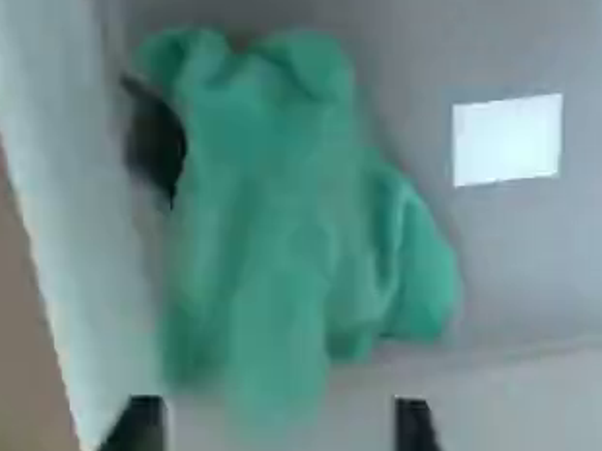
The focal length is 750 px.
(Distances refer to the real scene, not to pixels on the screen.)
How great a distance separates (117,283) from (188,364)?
0.148 feet

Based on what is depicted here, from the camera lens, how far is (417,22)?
10.91 inches

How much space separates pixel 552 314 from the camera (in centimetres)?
35.0

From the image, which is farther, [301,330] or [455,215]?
[455,215]

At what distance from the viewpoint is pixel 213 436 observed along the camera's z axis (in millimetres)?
343

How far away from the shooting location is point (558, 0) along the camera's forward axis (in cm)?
27.9

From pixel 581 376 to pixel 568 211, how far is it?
8.9cm

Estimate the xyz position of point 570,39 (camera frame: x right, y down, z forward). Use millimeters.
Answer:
(105, -73, 286)

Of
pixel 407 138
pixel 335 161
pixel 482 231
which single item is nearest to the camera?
pixel 335 161

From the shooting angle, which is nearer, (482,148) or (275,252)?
(275,252)

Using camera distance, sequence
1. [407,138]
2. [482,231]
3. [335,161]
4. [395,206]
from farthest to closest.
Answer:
1. [482,231]
2. [407,138]
3. [395,206]
4. [335,161]

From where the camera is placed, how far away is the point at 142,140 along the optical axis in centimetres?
28.9

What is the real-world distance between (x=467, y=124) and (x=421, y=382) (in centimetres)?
13.0

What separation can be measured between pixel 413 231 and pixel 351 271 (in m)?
0.04

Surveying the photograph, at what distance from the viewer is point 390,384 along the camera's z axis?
0.36 metres

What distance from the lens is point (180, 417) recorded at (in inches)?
13.45

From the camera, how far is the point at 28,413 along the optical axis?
0.35 m

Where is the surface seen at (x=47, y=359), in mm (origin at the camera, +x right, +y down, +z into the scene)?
(-111, 58, 335)

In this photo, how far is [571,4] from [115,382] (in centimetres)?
22.0

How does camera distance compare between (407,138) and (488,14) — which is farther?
(407,138)

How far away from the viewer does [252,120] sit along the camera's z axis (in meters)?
0.25

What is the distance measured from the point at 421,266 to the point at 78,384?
0.14m

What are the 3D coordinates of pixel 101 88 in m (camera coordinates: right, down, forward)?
(-0.073, -0.051, 0.277)
